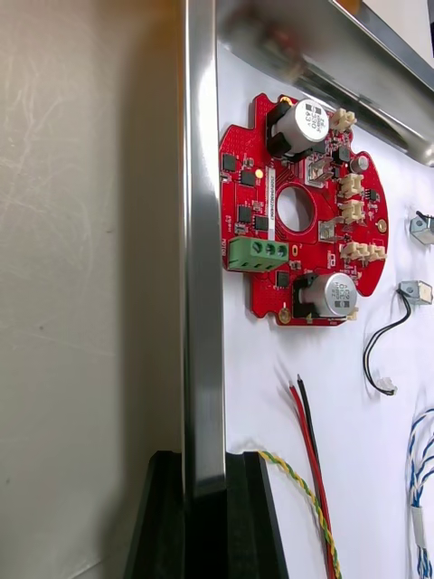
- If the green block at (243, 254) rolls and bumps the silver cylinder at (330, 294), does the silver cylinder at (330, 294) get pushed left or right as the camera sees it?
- right
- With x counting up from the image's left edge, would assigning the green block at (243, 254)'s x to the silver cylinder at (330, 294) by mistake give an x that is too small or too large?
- too small
